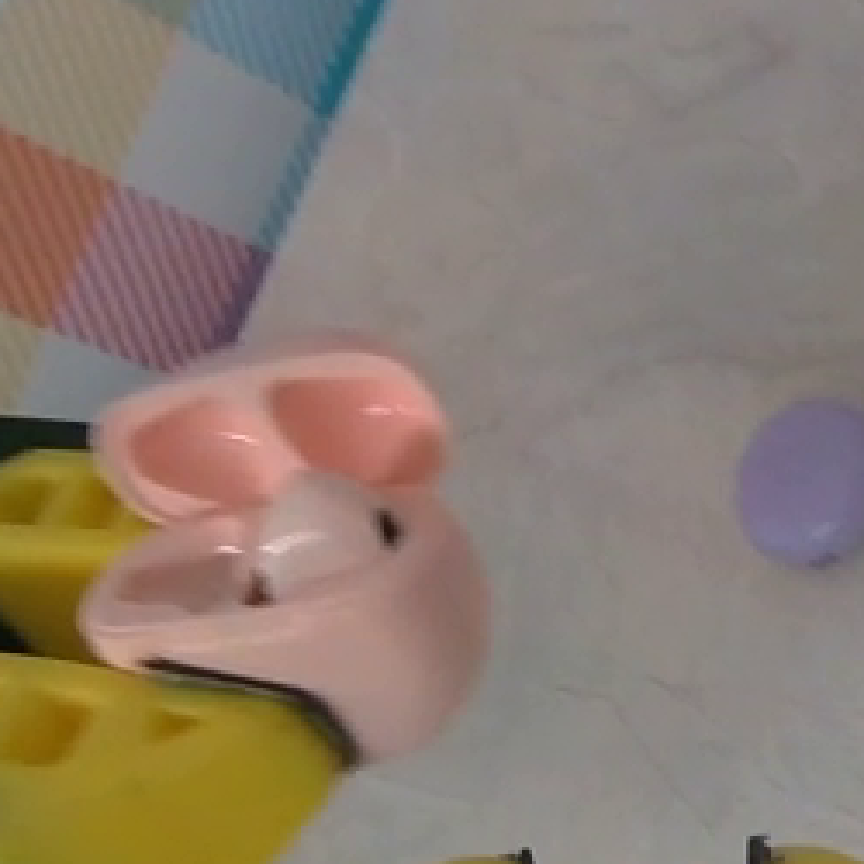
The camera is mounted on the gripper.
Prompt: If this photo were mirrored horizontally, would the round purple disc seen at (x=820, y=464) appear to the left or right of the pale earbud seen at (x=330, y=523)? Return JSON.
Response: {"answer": "left"}

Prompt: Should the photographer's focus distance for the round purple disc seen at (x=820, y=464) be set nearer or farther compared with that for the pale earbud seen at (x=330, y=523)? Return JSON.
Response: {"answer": "farther"}

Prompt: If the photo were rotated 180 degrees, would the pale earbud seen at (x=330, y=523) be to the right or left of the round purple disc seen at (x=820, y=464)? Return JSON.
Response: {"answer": "right"}

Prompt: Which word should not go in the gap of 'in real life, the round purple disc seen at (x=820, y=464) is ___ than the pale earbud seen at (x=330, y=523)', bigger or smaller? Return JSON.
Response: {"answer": "smaller"}

